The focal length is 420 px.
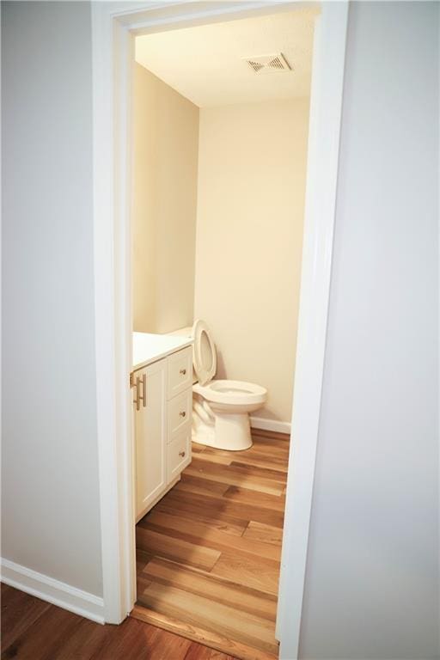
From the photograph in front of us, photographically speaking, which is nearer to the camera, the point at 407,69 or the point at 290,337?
the point at 407,69

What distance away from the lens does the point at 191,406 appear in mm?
2752

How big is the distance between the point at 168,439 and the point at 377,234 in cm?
173

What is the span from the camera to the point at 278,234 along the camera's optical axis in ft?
11.1

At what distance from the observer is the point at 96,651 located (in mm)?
1550

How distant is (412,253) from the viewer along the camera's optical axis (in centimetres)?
112

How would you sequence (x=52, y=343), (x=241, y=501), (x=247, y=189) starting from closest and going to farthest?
(x=52, y=343) → (x=241, y=501) → (x=247, y=189)

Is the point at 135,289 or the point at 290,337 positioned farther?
the point at 290,337

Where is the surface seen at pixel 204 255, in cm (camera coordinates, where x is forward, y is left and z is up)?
(364, 13, 64)

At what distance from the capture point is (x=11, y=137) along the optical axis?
155 centimetres

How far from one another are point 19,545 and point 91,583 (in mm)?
397

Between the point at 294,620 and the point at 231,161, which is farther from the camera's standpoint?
the point at 231,161

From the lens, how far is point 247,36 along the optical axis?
223 cm

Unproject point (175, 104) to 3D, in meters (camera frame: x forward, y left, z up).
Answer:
(3.11, 0.33, 1.66)

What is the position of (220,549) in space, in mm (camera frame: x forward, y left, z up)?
(2117, -2, -1099)

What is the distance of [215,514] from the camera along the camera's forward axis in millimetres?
2389

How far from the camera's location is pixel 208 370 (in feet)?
11.4

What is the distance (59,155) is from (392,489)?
1.53 m

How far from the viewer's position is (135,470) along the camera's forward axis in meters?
2.11

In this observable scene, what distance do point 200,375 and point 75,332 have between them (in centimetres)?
174

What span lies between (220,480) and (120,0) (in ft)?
8.10

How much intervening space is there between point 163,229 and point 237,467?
179cm

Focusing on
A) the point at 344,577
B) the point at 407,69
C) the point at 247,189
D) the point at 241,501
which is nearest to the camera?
the point at 407,69
